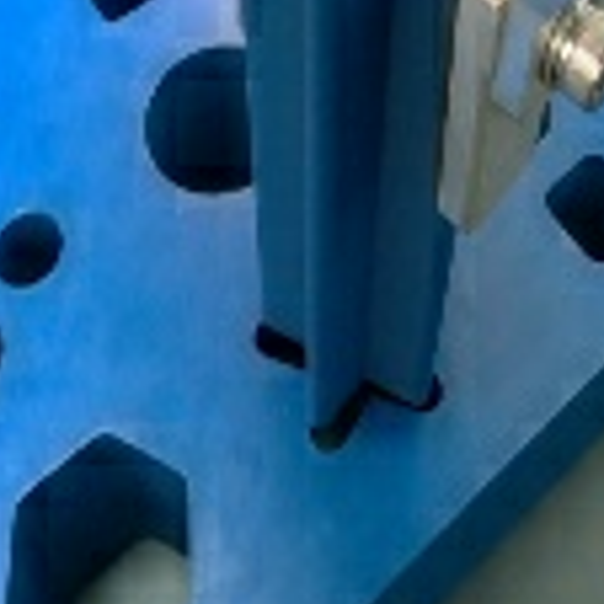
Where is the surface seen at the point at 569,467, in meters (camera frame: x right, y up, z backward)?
(0.078, -0.036, -0.241)

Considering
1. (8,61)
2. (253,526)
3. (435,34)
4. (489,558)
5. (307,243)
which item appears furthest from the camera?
(8,61)

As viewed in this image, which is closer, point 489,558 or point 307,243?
point 307,243

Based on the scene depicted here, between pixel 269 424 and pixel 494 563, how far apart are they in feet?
0.253

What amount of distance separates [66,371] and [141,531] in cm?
4.8

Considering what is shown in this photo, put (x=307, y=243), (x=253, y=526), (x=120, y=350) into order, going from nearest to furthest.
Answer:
(x=307, y=243) < (x=253, y=526) < (x=120, y=350)

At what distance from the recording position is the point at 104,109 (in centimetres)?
24.6

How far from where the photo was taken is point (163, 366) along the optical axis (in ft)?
0.686

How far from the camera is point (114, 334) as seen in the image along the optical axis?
0.214m

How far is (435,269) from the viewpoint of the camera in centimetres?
15.5

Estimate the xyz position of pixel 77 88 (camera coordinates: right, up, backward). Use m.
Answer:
(-0.067, 0.048, -0.249)

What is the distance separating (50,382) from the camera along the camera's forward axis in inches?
8.22

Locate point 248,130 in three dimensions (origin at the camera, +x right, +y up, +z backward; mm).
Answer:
(-17, 42, -274)

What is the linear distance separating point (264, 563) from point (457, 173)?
0.093 meters

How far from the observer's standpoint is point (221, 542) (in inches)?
7.47

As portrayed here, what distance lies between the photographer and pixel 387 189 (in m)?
0.145

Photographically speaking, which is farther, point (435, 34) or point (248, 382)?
point (248, 382)

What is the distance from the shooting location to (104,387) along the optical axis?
0.681ft

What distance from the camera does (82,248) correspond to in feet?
0.738

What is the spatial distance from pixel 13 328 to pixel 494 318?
0.122m

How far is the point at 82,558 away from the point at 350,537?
0.265 ft

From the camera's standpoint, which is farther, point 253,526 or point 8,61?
point 8,61

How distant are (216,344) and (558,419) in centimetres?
8.6
